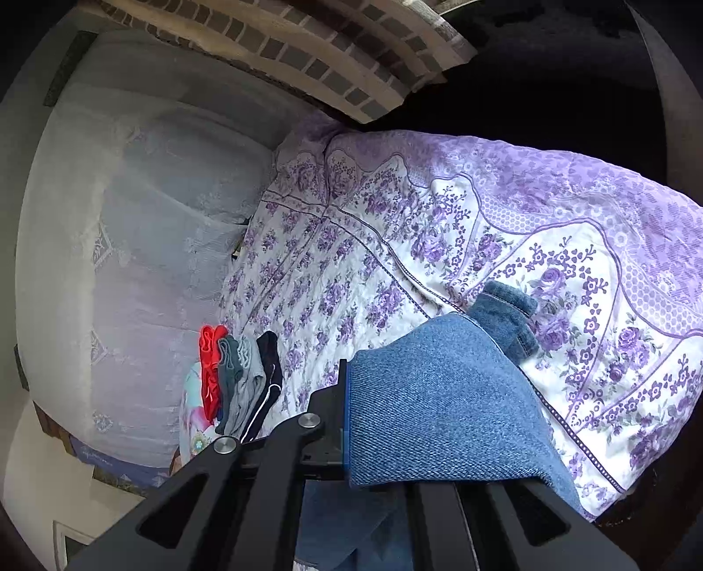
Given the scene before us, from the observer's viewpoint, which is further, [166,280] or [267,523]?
[166,280]

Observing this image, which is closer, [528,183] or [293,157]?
[528,183]

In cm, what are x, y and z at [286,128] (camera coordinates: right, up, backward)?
(-20.1, 51.3, -67.8)

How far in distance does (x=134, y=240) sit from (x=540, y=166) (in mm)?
991

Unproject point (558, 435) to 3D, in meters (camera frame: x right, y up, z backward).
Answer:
(0.165, -0.111, -0.151)

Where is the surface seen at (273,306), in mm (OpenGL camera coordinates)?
(-217, -21, -716)

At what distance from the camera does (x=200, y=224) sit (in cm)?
69.4

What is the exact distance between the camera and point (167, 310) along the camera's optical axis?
32.06 inches

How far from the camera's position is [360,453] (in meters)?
0.070

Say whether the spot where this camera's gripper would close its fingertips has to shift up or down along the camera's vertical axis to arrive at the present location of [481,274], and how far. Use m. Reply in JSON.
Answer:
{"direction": "up", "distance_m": 0.063}

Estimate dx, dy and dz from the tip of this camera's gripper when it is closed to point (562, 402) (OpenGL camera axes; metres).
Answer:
(0.169, -0.049, -0.031)

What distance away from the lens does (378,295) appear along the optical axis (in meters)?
0.415

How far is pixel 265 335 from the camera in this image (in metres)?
0.643

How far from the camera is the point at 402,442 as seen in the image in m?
0.069

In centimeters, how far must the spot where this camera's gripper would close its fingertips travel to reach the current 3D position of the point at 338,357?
32.1

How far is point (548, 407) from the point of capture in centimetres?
16.8

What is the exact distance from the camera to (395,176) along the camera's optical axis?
1.530 feet

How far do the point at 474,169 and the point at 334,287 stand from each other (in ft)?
1.078

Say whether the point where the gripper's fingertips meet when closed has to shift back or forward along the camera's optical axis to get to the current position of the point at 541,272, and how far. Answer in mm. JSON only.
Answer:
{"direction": "forward", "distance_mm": 82}

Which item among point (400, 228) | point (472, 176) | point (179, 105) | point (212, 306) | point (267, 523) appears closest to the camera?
point (267, 523)

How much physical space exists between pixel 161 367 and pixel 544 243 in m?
1.243

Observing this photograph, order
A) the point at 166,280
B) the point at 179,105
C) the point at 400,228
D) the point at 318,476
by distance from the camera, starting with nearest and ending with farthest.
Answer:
1. the point at 318,476
2. the point at 400,228
3. the point at 179,105
4. the point at 166,280

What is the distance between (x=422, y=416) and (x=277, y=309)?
663 millimetres

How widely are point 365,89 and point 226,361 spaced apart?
0.591 m

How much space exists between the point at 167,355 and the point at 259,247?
62.2 centimetres

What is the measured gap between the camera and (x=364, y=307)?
43.1cm

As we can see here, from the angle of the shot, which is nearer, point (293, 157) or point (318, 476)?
point (318, 476)
